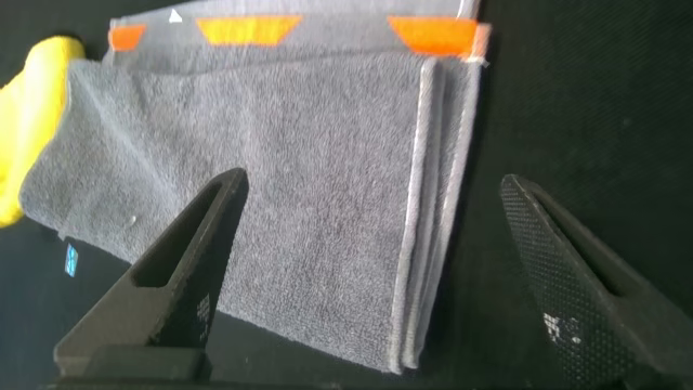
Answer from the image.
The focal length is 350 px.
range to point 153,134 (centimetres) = 27
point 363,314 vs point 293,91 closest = point 363,314
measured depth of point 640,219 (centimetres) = 14
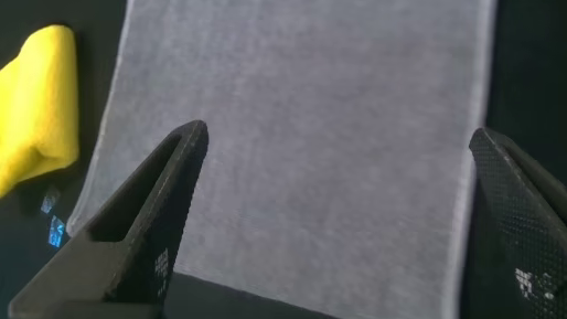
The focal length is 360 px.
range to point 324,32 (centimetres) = 25
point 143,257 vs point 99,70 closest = point 143,257
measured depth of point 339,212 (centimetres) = 23
